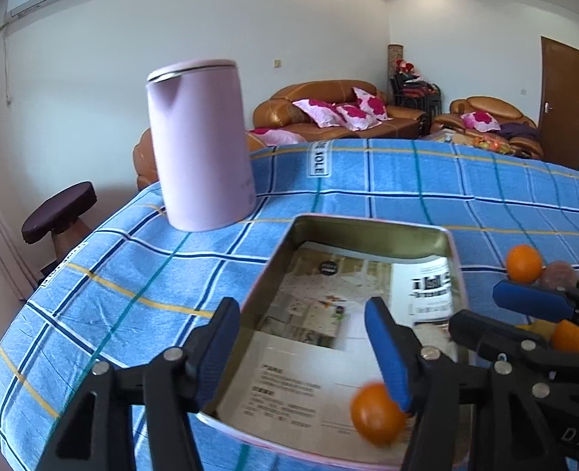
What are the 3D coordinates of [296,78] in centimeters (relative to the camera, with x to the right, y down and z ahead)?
(5.9, -173.4, 253.4)

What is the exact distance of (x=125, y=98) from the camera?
150.3 centimetres

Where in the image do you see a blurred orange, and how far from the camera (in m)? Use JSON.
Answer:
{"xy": [377, 414], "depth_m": 0.108}

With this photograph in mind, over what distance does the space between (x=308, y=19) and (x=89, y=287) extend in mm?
3298

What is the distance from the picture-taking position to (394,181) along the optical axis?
367 millimetres

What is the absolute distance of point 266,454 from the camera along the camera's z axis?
0.390 ft

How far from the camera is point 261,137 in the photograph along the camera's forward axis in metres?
1.351

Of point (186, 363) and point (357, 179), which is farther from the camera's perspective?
point (357, 179)

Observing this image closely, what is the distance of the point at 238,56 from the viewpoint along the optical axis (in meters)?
2.001

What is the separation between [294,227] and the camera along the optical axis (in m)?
0.248

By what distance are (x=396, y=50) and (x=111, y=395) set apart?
16.065 feet

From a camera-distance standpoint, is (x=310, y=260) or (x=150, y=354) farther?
(x=310, y=260)

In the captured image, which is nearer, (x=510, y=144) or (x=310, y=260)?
(x=310, y=260)

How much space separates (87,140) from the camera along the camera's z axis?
1415 mm

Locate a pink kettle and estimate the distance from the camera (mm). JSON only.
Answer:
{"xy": [200, 144], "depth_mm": 283}

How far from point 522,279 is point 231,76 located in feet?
1.313

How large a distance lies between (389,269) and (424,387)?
18.9cm

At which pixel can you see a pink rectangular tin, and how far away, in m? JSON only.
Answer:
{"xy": [394, 228], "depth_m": 0.228}

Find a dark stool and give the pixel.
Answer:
(58,213)

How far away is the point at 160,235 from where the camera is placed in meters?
0.327

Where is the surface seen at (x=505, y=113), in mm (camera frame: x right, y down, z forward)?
(2902, -1667, 2340)
